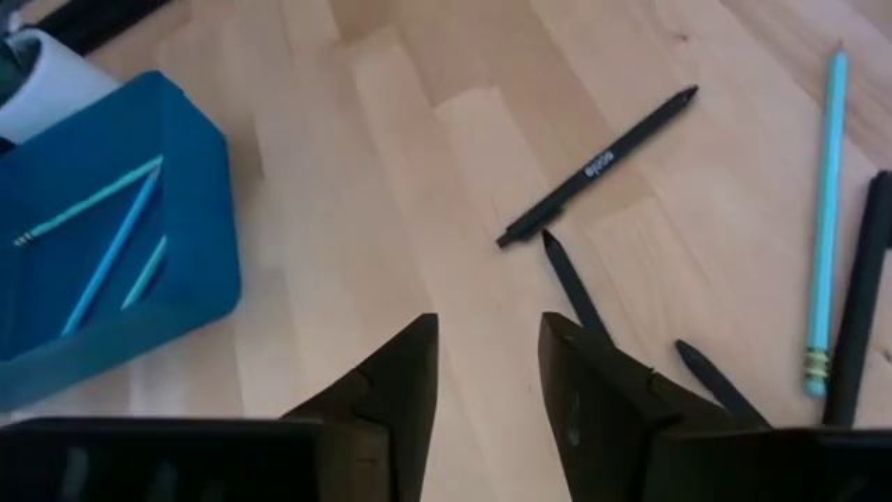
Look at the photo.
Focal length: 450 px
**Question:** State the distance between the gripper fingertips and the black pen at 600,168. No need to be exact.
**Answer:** About 18 centimetres from the black pen at 600,168.

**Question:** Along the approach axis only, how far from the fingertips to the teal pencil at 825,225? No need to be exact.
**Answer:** 11 centimetres from the fingertips.

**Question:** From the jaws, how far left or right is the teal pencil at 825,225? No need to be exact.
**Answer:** For the teal pencil at 825,225: 17 centimetres to the right.

